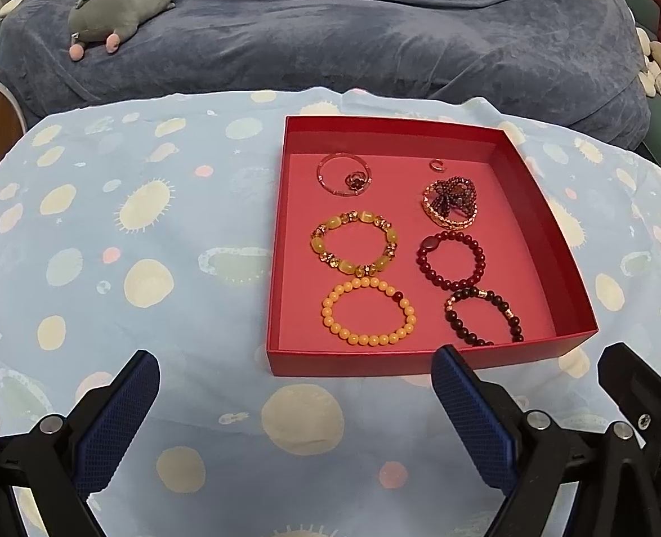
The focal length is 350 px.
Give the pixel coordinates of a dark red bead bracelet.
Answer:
(451, 260)

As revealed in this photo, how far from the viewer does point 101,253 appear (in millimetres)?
270

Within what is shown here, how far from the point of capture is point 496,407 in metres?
0.078

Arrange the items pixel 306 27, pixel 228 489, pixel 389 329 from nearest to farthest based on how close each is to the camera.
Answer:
pixel 228 489 < pixel 389 329 < pixel 306 27

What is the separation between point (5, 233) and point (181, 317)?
0.281 m

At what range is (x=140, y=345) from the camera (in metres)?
0.228

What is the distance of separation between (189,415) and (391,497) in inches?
5.65

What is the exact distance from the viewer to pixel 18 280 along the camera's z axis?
24.4 cm

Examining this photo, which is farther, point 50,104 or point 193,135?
point 50,104

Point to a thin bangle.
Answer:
(344, 173)

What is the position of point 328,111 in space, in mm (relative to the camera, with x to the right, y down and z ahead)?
(1, -193, 397)

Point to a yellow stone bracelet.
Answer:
(355, 245)

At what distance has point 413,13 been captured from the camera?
82.0 cm

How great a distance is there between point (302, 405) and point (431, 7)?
1.235 metres

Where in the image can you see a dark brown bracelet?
[483,316]

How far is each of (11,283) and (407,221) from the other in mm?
403

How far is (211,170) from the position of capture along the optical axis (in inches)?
13.17

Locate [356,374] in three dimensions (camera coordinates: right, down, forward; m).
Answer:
(0.018, 0.069, 0.219)

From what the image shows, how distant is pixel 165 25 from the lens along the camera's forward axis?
739 millimetres

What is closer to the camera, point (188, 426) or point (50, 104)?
point (188, 426)

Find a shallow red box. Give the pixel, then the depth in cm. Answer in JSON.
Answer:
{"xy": [560, 247], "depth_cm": 25.0}

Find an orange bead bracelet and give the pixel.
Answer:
(368, 310)

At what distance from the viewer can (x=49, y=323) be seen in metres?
0.226
